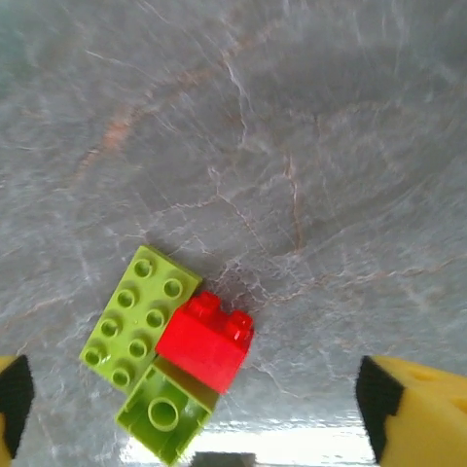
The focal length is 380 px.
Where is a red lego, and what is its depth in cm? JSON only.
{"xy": [205, 341], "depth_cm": 14.3}
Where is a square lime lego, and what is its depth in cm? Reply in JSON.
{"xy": [164, 413], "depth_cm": 16.1}
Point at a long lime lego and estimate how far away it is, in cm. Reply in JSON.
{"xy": [138, 316], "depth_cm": 17.2}
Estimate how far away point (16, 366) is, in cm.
8.6
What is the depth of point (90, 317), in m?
0.189
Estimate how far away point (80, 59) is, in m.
0.189
